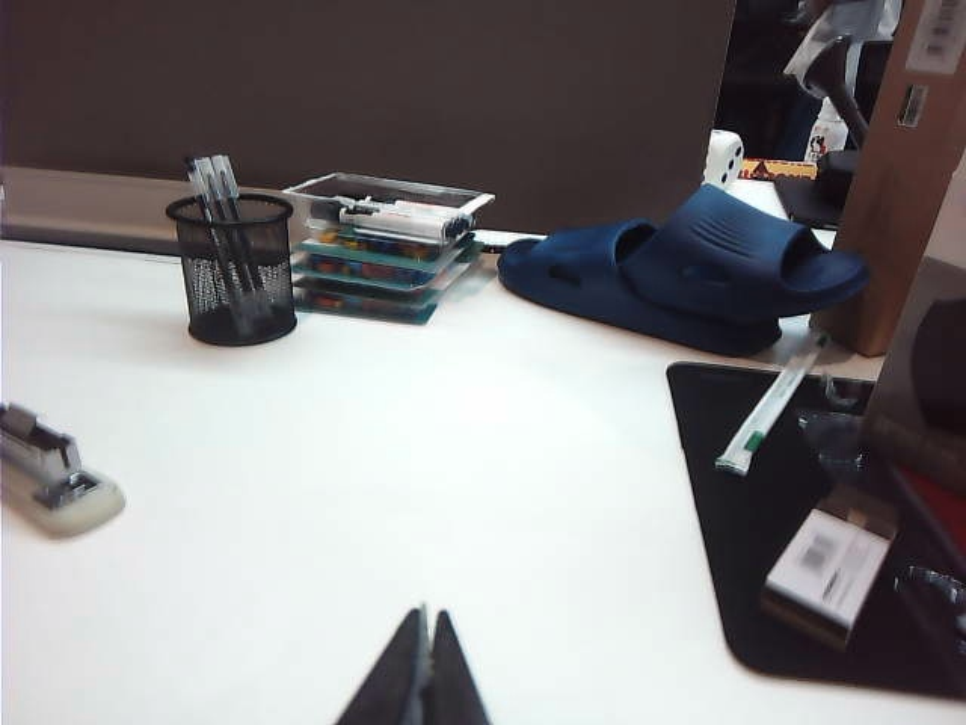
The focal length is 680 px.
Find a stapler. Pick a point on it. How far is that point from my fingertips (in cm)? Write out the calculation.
Where the fingertips would meet: at (427, 627), depth ≈ 9.6 cm
Stapler: at (68, 499), depth ≈ 34.8 cm
Ahead = object depth − fingertip depth = 34.8 − 9.6 = 25.2 cm
Right of the fingertips ≈ -20.4 cm
Down from the fingertips ≈ 3.3 cm
Distance = √(ahead² + right² + down²) = √(25.2² + (-20.4)² + 3.3²) = 32.6 cm
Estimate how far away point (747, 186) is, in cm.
113.5
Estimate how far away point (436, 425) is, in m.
0.445
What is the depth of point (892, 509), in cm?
36.8
